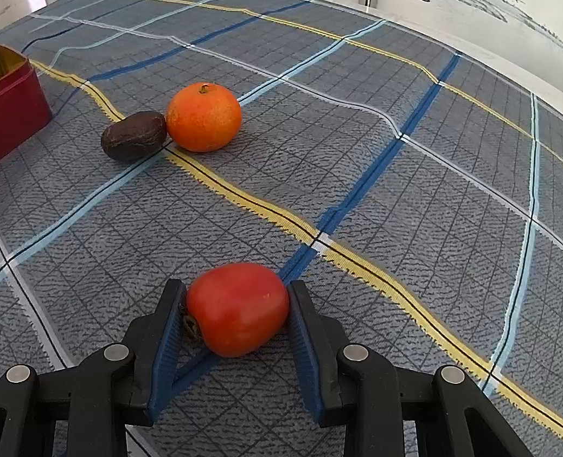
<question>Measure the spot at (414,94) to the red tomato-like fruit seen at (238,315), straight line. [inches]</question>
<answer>About 8.9 inches.</answer>
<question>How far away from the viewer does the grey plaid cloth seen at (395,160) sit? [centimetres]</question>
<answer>About 18.7 centimetres.</answer>
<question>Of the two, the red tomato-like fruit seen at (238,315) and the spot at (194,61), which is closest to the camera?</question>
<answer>The red tomato-like fruit seen at (238,315).</answer>
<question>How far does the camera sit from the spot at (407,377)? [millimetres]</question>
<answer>About 78 millimetres.</answer>
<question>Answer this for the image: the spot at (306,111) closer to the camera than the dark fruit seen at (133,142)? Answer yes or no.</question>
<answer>No.</answer>
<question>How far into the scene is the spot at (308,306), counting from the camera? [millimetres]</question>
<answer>About 105 millimetres.</answer>
